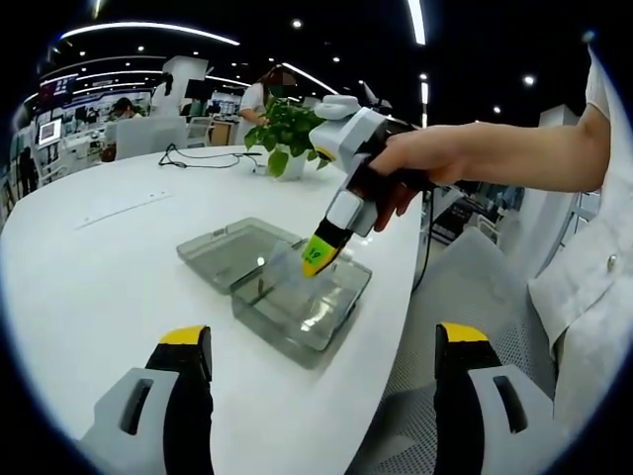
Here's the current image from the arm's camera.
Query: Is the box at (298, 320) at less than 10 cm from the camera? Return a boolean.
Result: false
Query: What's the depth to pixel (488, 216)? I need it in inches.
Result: Estimated at 85.9 in.
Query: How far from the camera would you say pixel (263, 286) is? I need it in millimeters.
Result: About 258 mm from the camera.
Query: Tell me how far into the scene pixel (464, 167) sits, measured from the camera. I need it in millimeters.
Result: Approximately 163 mm.
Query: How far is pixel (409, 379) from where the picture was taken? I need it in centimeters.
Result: It's about 18.9 cm away.
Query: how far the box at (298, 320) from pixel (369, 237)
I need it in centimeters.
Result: Close to 31.0 cm.
